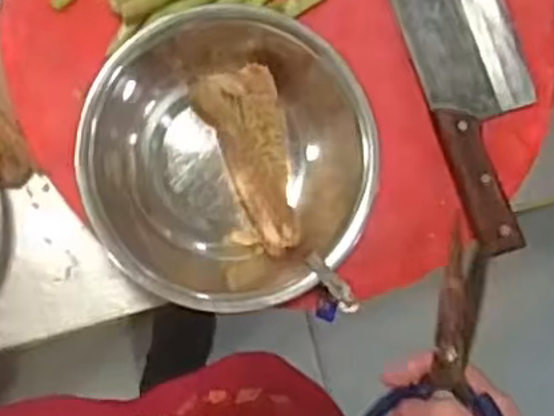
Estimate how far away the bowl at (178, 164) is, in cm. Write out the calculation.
Opposite edges: (227, 5), (227, 313)
Real span: about 22.6 cm
Span in the image = 313 - 5 = 308 px
Focal length: about 850 px
Distance = focal length * real span / span in the image = 850 * 22.6 / 308 = 62.4 cm
